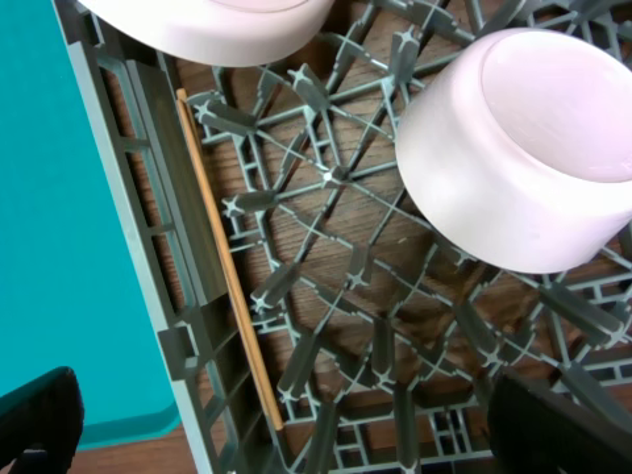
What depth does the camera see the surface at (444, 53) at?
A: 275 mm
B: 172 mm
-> A: 275 mm
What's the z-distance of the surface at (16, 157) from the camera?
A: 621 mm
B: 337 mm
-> B: 337 mm
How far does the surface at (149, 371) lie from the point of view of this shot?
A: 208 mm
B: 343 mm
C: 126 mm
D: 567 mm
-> B: 343 mm
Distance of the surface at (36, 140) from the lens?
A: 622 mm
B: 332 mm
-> B: 332 mm
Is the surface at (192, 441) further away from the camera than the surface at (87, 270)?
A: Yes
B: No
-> B: No
